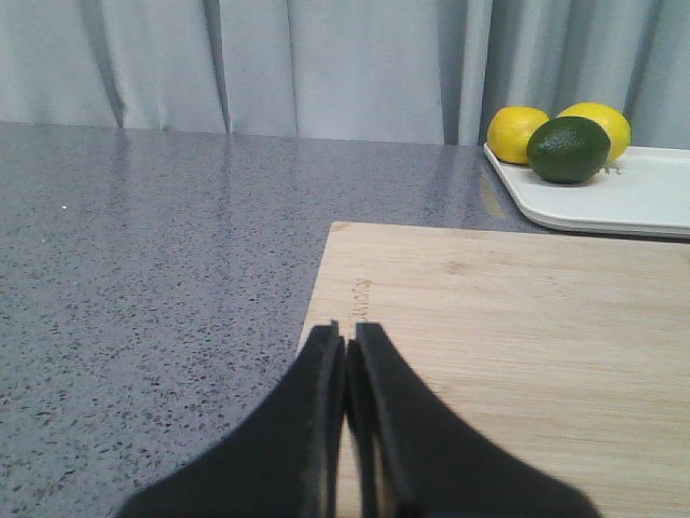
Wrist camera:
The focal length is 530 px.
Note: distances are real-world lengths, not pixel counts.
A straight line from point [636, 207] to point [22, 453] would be 18.9 inches long.
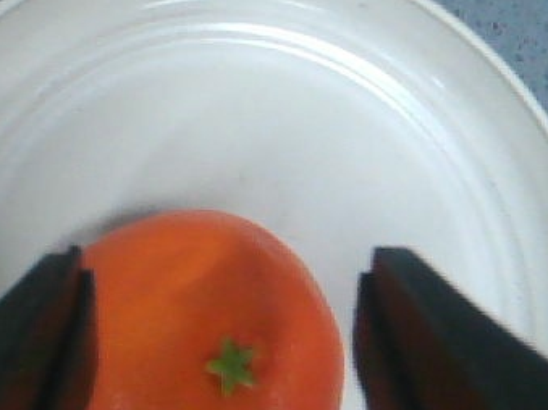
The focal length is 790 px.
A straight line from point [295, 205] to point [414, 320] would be 5.1 inches long.
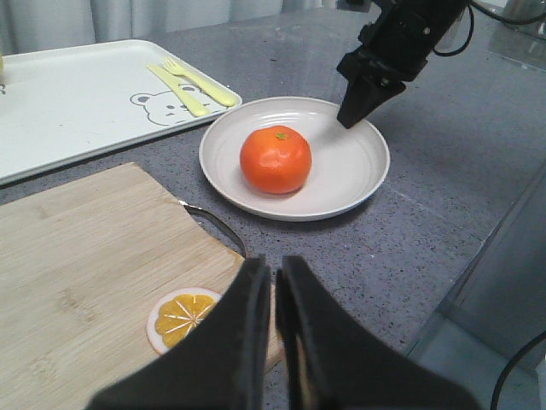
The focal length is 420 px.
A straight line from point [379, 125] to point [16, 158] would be 17.4 inches long.
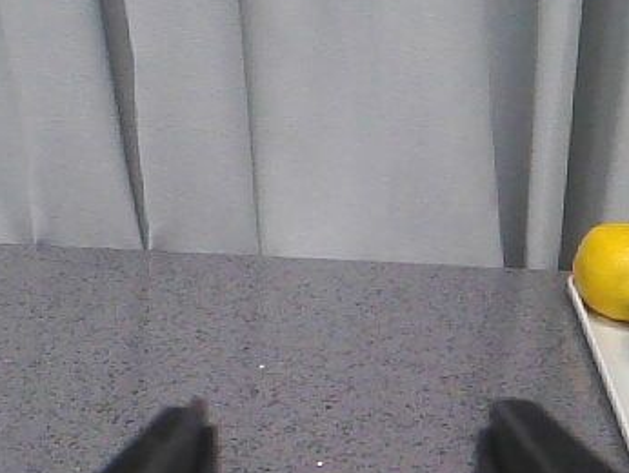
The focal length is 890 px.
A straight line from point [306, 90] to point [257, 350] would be 8.2 inches long.
